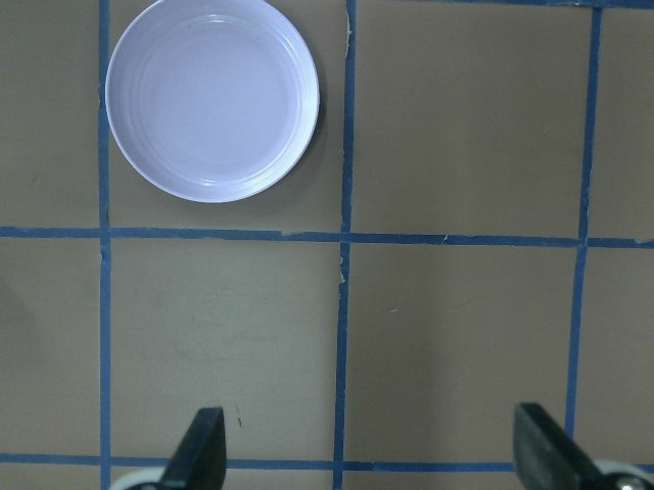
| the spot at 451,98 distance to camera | 47.3 cm |
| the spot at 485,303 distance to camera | 48.8 cm |
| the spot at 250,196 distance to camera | 47.7 cm |
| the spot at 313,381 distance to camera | 49.1 cm |
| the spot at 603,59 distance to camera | 47.2 cm |
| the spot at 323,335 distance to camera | 48.8 cm |
